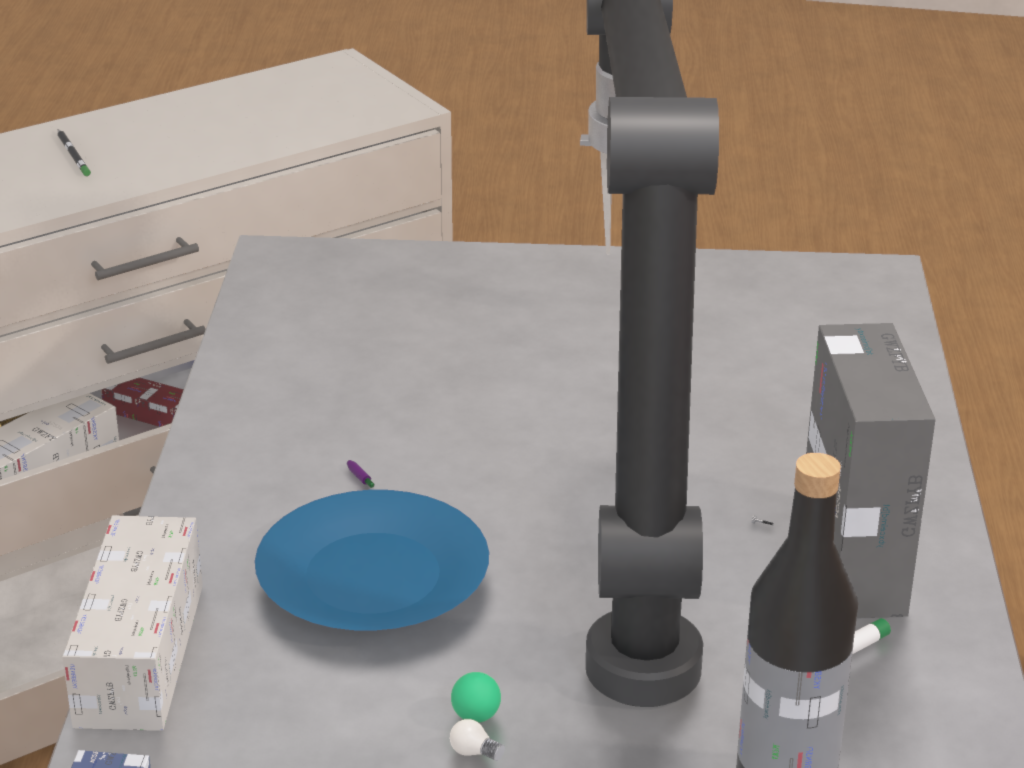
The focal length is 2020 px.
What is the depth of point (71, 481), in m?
2.39
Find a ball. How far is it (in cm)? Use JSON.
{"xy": [476, 697], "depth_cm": 157.6}
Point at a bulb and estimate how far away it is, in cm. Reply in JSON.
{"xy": [474, 740], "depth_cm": 155.1}
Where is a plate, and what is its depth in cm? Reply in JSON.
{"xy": [372, 560], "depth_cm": 177.4}
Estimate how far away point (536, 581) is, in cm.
175.6
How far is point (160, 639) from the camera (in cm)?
157.1
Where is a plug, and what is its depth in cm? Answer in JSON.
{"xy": [360, 473], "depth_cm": 188.0}
